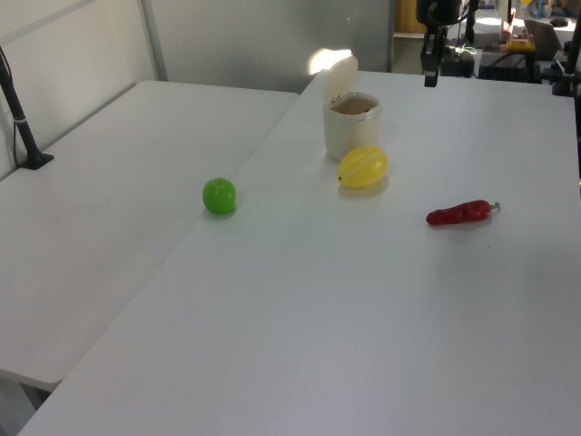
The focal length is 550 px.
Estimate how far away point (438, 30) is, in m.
0.965
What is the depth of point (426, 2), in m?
0.942
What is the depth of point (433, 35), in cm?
97.1
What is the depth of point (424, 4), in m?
0.947
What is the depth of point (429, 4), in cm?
94.0
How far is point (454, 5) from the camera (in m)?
0.941
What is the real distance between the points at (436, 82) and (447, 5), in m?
0.155
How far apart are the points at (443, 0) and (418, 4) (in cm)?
4.5
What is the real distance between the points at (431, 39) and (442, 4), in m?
0.061
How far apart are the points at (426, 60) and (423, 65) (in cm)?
1.9
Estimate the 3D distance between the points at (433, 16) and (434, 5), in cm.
1.7
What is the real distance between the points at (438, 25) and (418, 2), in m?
0.054
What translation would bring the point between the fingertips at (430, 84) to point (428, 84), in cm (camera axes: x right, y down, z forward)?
-0.8, 0.3, -1.1
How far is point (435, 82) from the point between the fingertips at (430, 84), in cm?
1.5
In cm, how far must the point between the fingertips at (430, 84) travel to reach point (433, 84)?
1.6
